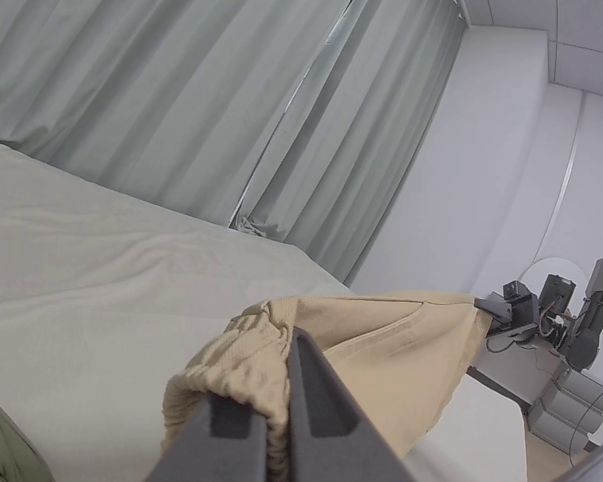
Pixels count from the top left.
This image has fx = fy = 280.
**Taking the spot at (146, 243) as the closer one, how much farther is the spot at (382, 174) (centimeters)? A rough figure will do. Tell me briefly.**
The spot at (382, 174) is 127 cm farther back.

**Estimate the distance that separates the spot at (382, 174) and the spot at (146, 243). Answer in centimeters. A rough figure will do. Tell me briefly.**
Around 170 cm, point to point.

**Tell me how much more distant the spot at (391, 163) is than the spot at (166, 222). Answer in centimeters. A rough figure will do. Tell me briefly.**
That's about 109 cm.

**Estimate how far from the lens the spot at (119, 85) is. Answer in centimeters. A rough figure will do. Tell me briefly.**
Close to 76 cm.

**Along the viewing direction, how far away is the spot at (166, 363) (centimeters)? A rough figure will do. Tell me briefly.**
Close to 40 cm.

